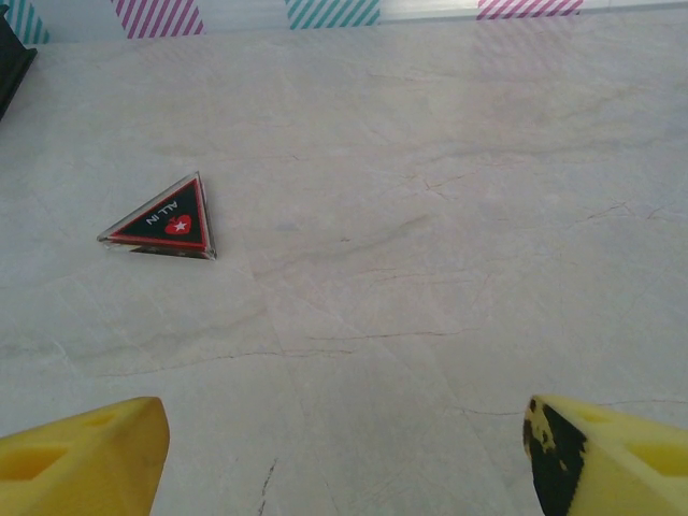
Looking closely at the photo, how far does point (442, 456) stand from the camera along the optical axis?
0.151 m

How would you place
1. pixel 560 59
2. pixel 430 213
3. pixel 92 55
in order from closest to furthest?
1. pixel 430 213
2. pixel 560 59
3. pixel 92 55

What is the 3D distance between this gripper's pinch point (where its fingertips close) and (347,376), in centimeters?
8.2

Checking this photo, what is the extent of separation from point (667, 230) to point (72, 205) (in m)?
0.332

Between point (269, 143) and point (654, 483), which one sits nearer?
point (654, 483)

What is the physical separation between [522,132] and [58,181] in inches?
12.00

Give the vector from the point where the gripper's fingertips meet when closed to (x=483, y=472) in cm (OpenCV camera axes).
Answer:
(4.9, 3.9, 5.3)

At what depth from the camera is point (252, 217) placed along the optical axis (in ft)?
0.785

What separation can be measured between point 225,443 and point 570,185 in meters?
0.215

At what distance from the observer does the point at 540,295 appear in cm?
18.9

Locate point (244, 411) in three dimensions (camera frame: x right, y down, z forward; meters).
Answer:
(-0.038, 0.061, 0.169)

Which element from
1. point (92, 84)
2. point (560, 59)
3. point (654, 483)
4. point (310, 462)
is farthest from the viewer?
point (92, 84)

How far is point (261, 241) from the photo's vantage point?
22.7cm

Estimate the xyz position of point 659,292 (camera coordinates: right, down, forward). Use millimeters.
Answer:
(140, 15, 183)

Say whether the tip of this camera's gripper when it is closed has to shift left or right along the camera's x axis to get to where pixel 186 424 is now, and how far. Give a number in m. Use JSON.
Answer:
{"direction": "left", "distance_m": 0.062}

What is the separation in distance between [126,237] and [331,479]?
165 millimetres

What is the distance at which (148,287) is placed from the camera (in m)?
0.214

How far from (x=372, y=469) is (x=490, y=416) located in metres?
0.048

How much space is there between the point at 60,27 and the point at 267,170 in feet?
1.147

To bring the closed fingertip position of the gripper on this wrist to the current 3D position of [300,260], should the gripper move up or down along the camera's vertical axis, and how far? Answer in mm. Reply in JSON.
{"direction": "up", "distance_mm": 34}

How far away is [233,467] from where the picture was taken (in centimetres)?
15.6

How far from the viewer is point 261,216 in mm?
239

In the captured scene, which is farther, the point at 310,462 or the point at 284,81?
the point at 284,81

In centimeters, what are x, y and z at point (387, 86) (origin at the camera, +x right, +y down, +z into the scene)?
(3.6, -12.9, 31.3)

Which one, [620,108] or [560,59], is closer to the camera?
[620,108]

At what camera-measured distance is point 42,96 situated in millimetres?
362

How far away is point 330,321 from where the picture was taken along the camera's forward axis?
0.626ft
